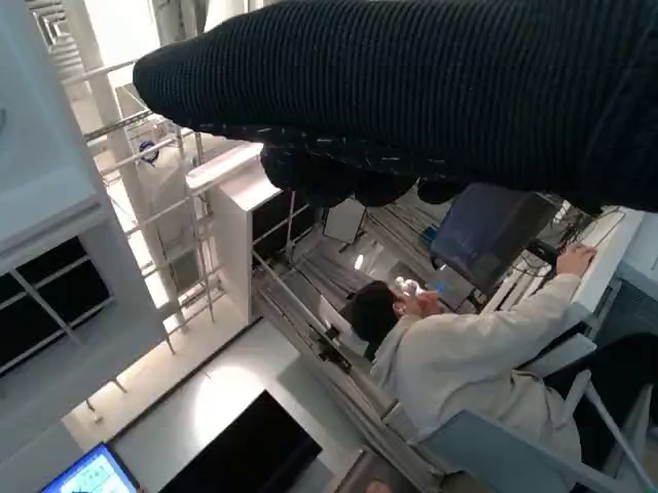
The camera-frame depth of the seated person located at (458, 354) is 996 mm.
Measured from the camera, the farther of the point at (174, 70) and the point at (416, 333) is the point at (416, 333).
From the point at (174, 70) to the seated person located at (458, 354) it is 1022 mm.
